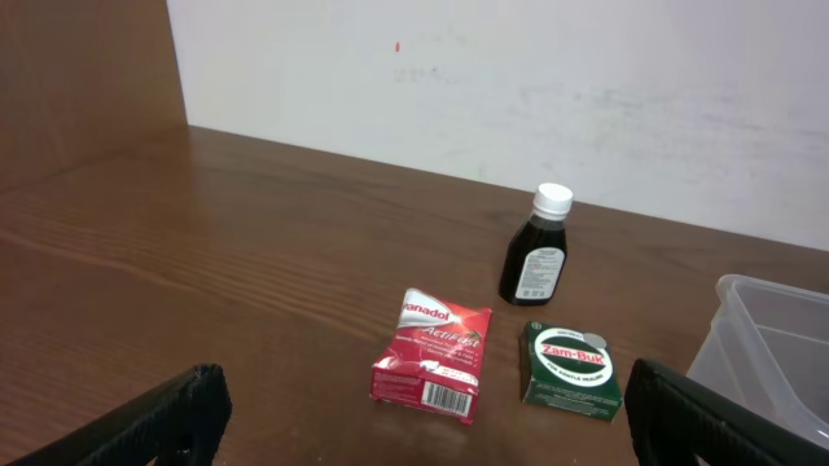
**How wide is the white cap where the fingers would close on it?
A: 2.8 centimetres
B: 1.6 centimetres
C: 4.9 centimetres
D: 1.0 centimetres**
A

**is the red Panadol packet thinner than 13 centimetres across
A: Yes
B: No**
A

**Report the point-to-point distance between the container @ (760, 363) and the white cap @ (553, 196).
A: 16.8 centimetres
B: 5.4 centimetres
C: 9.5 centimetres**
A

